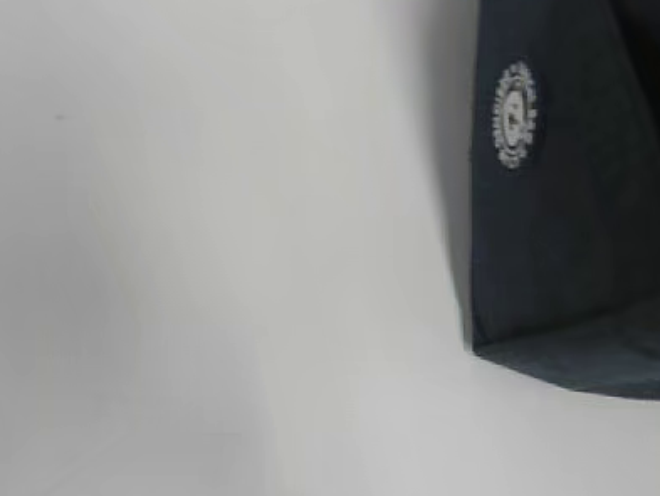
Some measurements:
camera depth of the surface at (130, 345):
0.276 meters
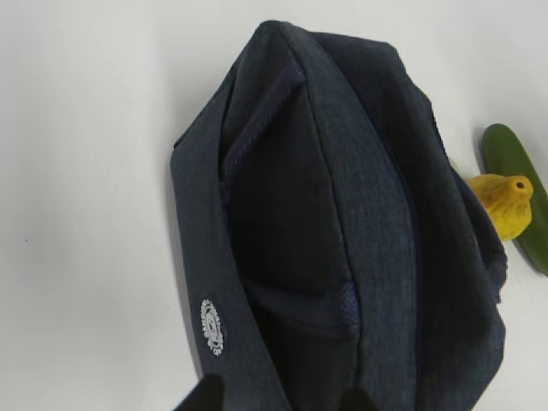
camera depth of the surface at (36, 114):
0.340 meters
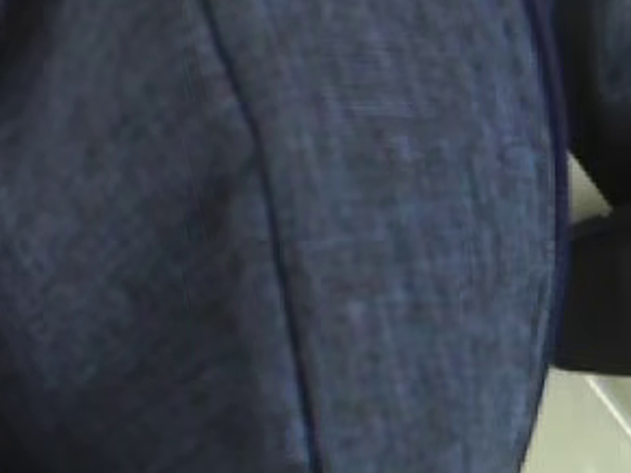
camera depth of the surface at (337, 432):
0.102 meters
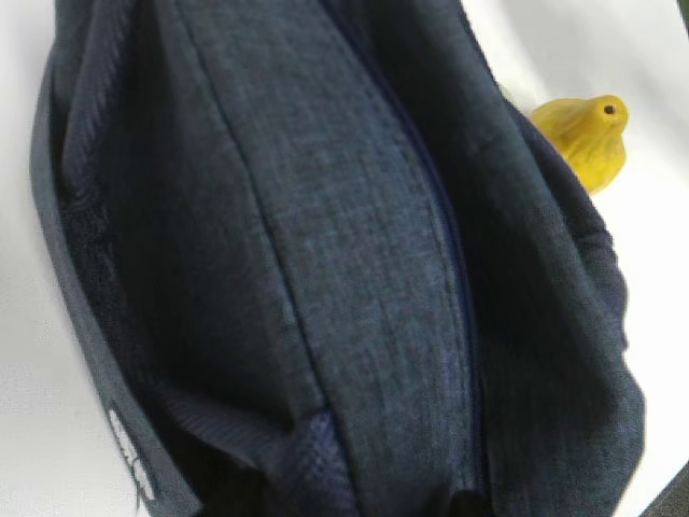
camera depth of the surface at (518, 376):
0.143 meters
